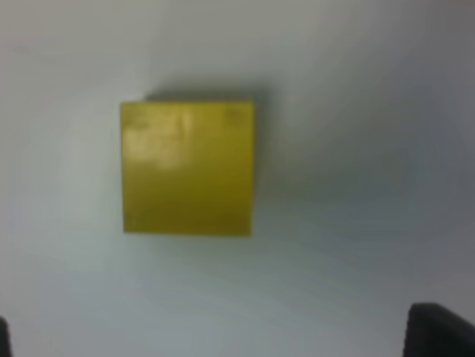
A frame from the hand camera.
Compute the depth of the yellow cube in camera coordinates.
7 inches from the camera.
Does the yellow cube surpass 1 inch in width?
yes
